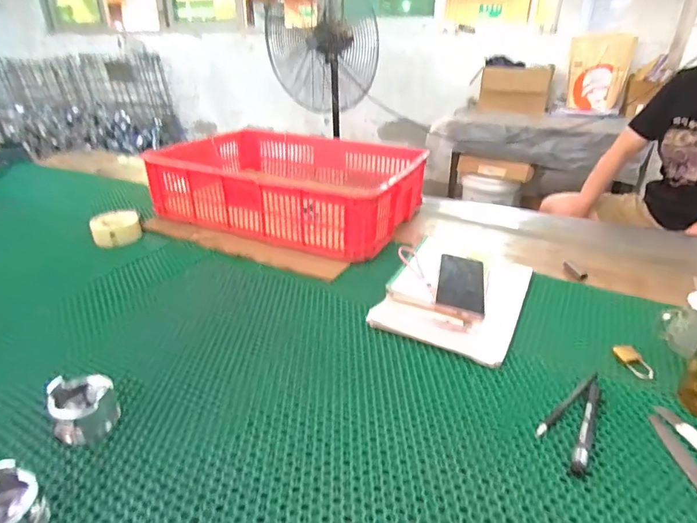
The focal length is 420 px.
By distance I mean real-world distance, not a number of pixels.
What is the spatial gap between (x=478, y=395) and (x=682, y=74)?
3.886 feet

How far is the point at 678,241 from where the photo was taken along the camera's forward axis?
1041 millimetres

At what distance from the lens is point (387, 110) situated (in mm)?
2714

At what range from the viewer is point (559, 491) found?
431 mm

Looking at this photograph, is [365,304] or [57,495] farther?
[365,304]

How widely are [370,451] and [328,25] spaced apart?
1963 millimetres

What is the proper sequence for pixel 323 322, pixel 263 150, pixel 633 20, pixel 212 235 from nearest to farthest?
pixel 323 322, pixel 212 235, pixel 263 150, pixel 633 20

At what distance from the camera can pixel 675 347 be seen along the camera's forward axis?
618 mm

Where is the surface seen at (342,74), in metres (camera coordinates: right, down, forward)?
(-0.032, -0.931, 2.104)

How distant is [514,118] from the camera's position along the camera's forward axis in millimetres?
2209

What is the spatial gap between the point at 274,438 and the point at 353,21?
200.0 centimetres

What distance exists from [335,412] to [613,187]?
2.447 meters

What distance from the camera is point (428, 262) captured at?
75.3 cm

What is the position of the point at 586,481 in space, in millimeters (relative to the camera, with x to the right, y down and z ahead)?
(248, 229, 442)

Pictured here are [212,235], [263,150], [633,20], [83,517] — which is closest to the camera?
[83,517]

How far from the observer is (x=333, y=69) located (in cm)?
206.8

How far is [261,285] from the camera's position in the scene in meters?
0.775

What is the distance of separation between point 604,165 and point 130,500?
1.437 metres

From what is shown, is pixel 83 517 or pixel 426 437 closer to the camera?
pixel 83 517

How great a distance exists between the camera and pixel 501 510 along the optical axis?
412 millimetres

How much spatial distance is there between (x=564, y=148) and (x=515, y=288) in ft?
4.651

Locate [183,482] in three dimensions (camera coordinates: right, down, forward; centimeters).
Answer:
(-16.6, 22.2, 42.6)

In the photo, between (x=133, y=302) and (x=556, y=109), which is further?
(x=556, y=109)
